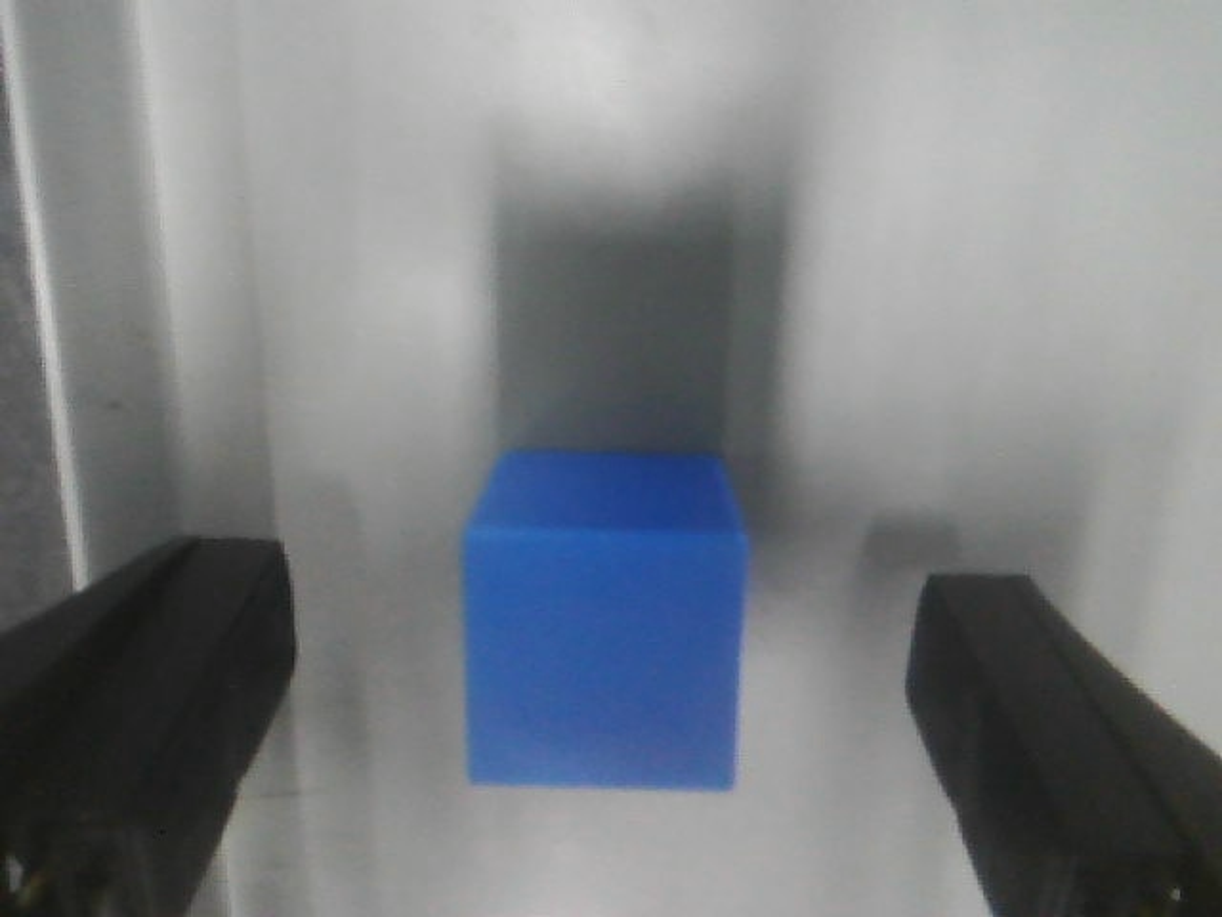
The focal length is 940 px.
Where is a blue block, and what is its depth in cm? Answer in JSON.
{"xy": [604, 558], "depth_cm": 11.9}
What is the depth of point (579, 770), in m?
0.125
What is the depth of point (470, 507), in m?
0.148
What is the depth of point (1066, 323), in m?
0.134
